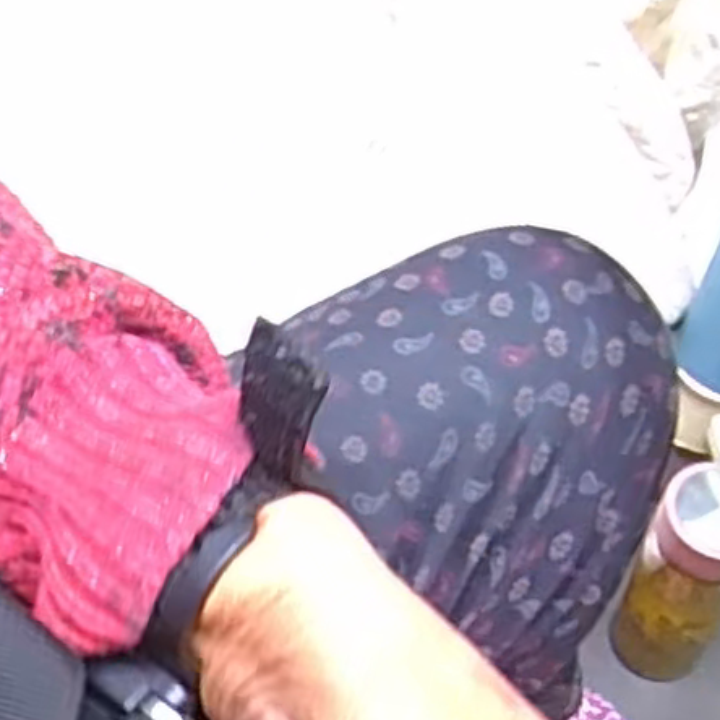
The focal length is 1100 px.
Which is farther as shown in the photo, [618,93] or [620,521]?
[618,93]

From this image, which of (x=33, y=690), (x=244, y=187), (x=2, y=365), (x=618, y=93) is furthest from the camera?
(x=244, y=187)

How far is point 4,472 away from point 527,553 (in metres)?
0.199

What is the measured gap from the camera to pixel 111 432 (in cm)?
24.1

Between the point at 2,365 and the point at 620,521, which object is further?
the point at 620,521

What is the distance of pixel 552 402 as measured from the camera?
14.31 inches

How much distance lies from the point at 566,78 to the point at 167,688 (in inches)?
27.53

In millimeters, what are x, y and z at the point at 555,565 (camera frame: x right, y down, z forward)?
(69, 73, 383)

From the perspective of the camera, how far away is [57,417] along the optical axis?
0.793 feet

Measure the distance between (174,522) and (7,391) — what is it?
0.049m

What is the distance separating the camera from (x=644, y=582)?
28.65 inches

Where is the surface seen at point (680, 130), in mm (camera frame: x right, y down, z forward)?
(245, -175, 849)

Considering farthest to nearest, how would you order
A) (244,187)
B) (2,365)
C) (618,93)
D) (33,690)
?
(244,187), (618,93), (2,365), (33,690)

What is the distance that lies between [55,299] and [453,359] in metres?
0.148

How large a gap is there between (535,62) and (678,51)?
10.9 cm

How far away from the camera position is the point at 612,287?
38.0 cm

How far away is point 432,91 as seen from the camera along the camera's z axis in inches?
35.64

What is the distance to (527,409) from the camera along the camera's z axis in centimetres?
36.3

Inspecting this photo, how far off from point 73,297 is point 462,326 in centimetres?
15.0

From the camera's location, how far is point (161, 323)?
272 millimetres

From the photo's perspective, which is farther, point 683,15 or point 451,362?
point 683,15

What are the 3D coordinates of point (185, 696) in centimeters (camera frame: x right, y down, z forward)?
(-3.8, 7.3, 23.4)

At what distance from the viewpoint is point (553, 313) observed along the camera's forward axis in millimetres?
368
